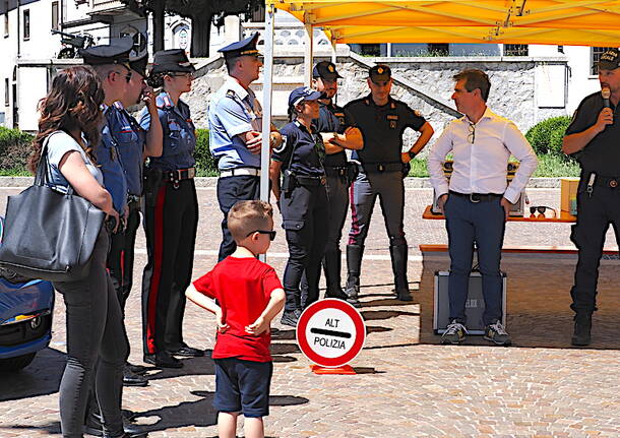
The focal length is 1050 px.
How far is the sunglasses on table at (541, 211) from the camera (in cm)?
983.6
